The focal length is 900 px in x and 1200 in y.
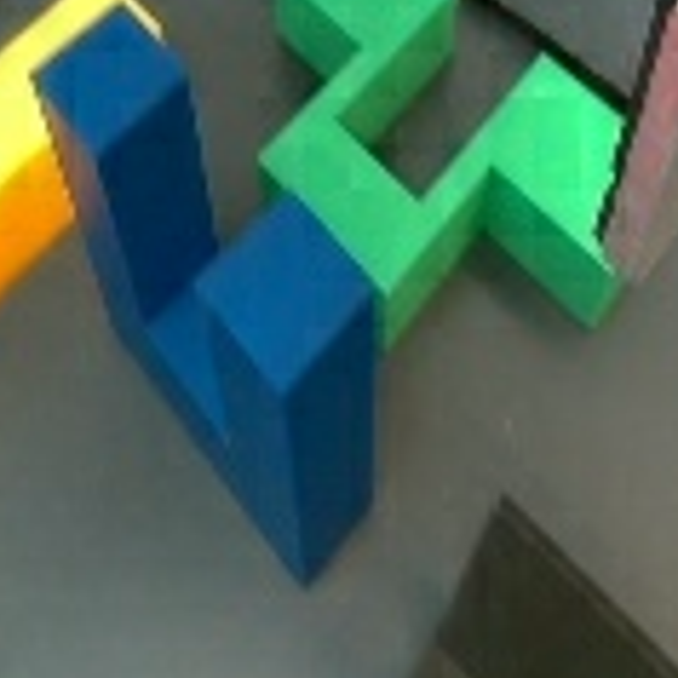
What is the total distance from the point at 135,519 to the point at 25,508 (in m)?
0.035

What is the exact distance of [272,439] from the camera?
0.223m

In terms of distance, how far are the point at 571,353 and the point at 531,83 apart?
7.5 centimetres

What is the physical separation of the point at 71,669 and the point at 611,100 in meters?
0.250

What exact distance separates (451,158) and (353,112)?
44 millimetres

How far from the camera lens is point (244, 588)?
0.938 ft

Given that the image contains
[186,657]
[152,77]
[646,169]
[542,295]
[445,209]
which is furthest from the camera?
[542,295]

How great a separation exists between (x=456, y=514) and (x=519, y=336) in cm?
5.5

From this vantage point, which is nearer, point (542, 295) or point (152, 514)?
point (152, 514)

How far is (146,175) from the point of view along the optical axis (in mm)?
243

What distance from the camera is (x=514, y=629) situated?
10.13 inches

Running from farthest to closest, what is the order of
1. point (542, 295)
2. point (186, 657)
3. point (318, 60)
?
point (318, 60) > point (542, 295) > point (186, 657)

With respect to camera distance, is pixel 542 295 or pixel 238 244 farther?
pixel 542 295

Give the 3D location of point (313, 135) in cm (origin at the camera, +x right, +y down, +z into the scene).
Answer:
(-0.9, -5.4, 31.4)

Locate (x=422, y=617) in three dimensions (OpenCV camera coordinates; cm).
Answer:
(2.6, 6.3, 28.2)

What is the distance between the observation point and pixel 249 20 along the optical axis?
376 mm

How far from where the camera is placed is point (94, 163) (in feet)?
0.749

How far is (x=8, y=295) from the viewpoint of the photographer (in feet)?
1.074

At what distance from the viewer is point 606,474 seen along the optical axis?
0.975 feet

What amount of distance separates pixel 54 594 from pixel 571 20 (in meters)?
0.248

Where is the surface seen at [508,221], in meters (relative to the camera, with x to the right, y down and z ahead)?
(0.061, -0.032, 0.320)

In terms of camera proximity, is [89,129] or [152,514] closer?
[89,129]

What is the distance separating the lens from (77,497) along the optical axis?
29.8cm
